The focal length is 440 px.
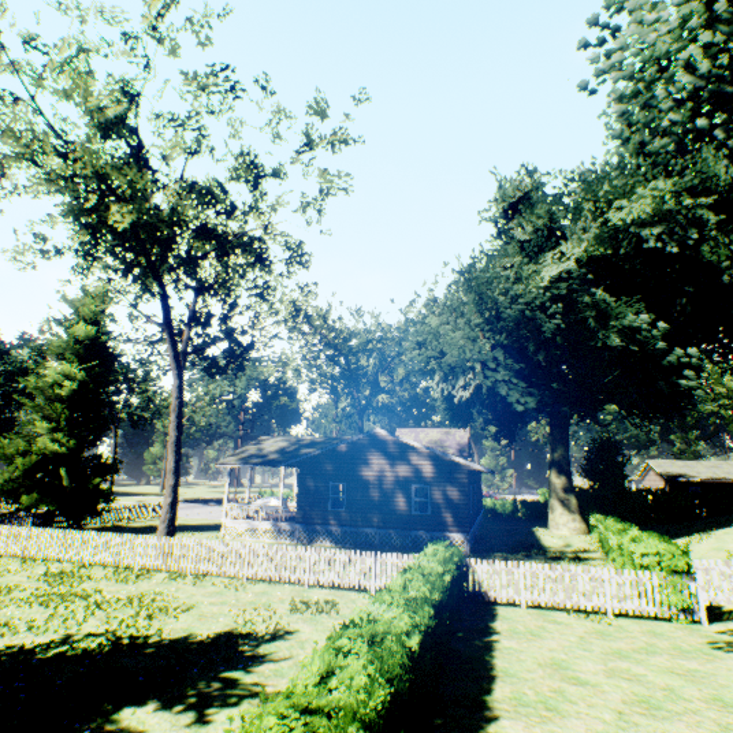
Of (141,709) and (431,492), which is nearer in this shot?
(141,709)

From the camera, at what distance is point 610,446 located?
140ft

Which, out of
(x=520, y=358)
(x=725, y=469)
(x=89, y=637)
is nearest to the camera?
(x=89, y=637)

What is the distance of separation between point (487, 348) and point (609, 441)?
2232 cm

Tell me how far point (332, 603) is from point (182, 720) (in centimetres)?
707

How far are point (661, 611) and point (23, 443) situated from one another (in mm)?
32657

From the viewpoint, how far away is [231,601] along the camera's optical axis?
14.3 meters

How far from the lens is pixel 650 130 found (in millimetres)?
23022

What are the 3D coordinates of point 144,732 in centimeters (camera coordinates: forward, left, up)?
(710, 350, -580)

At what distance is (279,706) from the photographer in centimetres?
425

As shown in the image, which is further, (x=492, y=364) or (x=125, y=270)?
(x=492, y=364)

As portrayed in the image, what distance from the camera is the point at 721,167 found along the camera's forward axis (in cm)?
2499

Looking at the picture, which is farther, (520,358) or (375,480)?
(520,358)

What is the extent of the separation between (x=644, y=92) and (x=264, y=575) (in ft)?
61.2

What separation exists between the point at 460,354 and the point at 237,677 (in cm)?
2286

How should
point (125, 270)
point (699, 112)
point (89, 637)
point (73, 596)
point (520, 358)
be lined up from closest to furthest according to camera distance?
point (699, 112), point (89, 637), point (73, 596), point (125, 270), point (520, 358)

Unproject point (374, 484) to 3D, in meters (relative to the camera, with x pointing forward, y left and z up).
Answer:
(25.63, -0.52, -6.93)

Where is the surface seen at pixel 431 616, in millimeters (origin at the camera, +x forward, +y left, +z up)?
(8489, -1287, -4851)

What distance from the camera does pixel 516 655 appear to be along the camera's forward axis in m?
10.2

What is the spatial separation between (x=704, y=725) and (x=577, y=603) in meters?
6.30

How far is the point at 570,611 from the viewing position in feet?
44.2

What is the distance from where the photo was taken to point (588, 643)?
36.2 ft

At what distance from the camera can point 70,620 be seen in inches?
483
